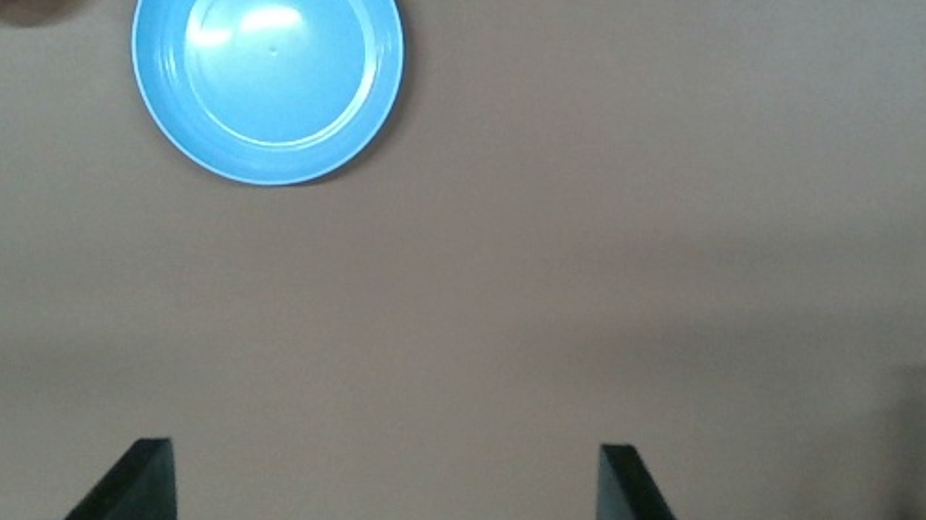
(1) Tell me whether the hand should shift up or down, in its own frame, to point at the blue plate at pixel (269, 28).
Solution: It's up.
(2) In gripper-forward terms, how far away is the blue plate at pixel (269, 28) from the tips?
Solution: It's 395 millimetres.
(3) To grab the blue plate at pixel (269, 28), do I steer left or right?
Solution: The blue plate at pixel (269, 28)? left.
